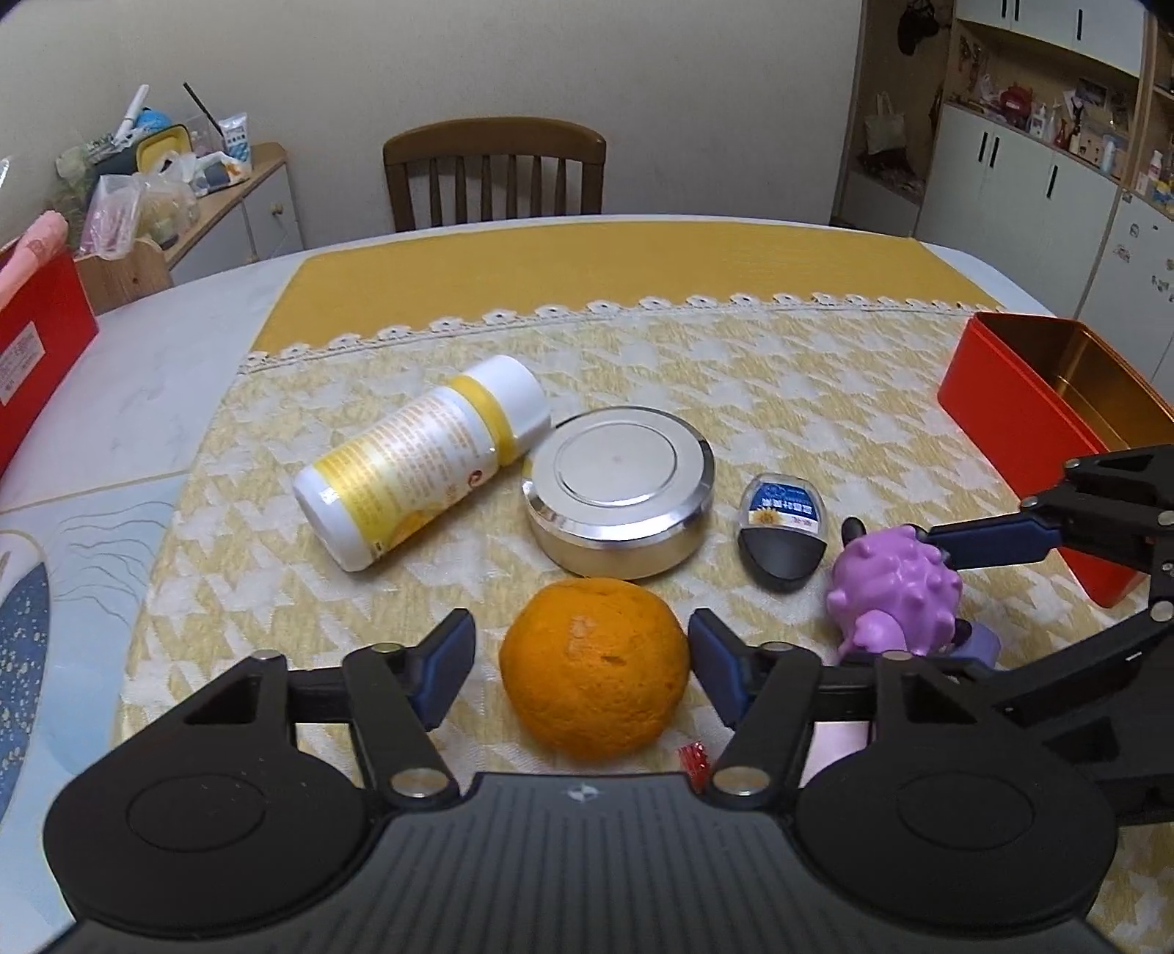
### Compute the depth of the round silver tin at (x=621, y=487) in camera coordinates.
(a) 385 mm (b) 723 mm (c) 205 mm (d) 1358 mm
(c)

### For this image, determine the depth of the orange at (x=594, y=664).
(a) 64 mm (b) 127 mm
(b)

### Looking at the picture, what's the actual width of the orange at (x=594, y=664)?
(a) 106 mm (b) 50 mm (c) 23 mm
(b)

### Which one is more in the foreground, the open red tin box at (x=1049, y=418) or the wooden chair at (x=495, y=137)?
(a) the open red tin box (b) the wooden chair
(a)

